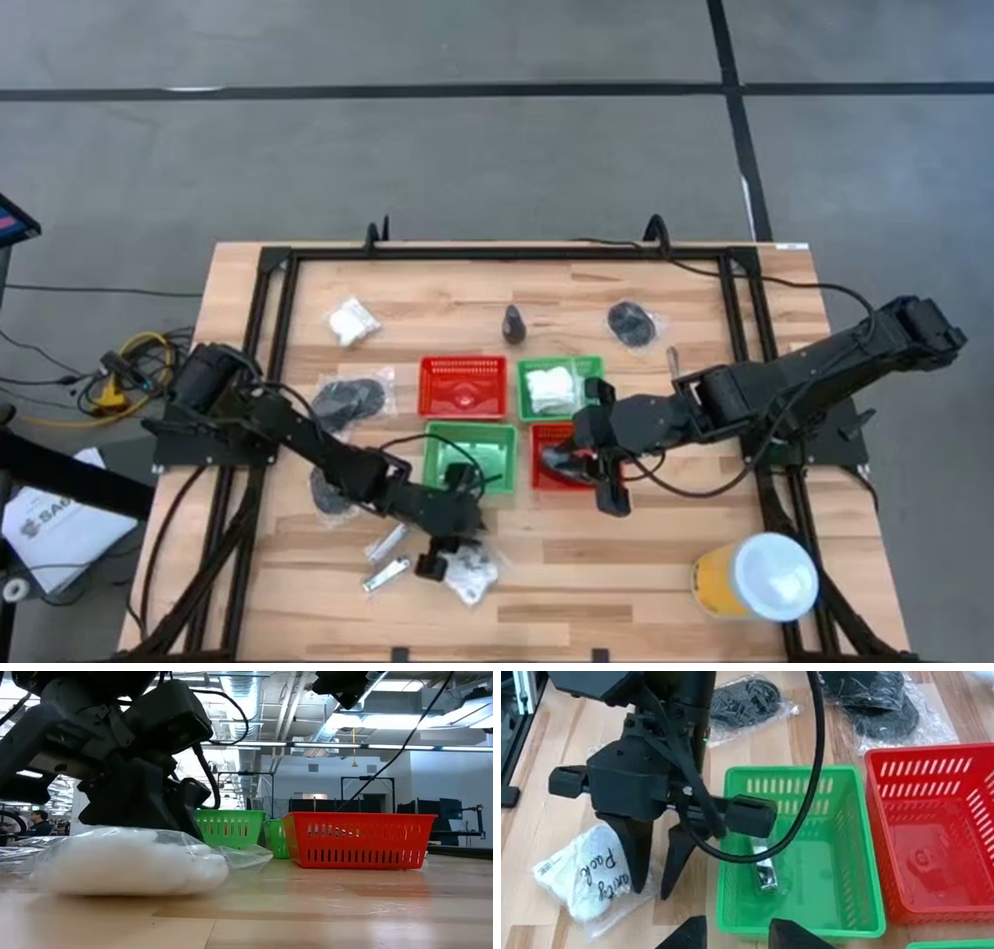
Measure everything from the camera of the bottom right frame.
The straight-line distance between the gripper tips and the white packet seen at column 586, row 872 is 0.253 metres.
